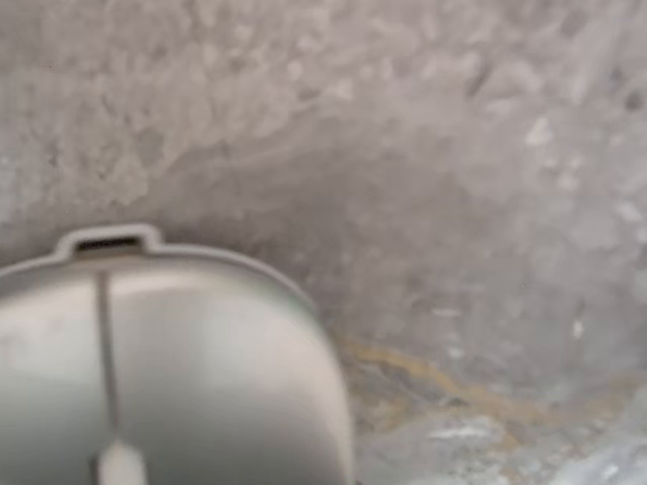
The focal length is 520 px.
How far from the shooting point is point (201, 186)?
62 mm

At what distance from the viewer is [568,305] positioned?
88mm

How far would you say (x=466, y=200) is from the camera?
74 mm

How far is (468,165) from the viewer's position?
7.1 cm

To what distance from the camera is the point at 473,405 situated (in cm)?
9.6

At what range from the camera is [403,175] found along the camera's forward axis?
0.227ft

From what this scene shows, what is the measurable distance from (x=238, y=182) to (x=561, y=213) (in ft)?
0.137

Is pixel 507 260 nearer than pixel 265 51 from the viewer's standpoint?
No

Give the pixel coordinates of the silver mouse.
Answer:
(129, 434)

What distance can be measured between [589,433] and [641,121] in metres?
0.054

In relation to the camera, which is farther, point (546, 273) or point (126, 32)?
point (546, 273)

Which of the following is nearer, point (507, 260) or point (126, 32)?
point (126, 32)

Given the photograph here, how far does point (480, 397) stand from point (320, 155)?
0.051 meters

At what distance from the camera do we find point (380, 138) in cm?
6.6

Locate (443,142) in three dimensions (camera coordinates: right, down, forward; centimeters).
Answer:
(1.3, -1.1, 6.8)

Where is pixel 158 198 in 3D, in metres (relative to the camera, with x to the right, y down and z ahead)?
(-0.020, -0.005, 0.062)

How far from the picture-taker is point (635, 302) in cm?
9.1
